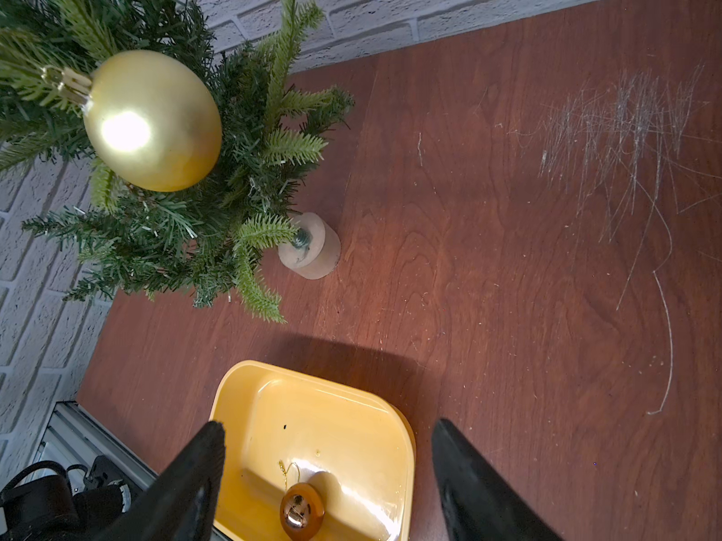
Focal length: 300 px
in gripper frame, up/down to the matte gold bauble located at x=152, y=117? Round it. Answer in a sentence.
Moving 0.08 metres up aligns it.
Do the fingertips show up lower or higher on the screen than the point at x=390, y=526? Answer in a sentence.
In the photo, the fingertips appear higher than the point at x=390, y=526.
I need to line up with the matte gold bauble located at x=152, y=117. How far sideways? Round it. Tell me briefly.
Should be 0.07 metres to the left.
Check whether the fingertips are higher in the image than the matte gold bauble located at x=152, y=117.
No.
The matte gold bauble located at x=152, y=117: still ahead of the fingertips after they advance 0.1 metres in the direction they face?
No
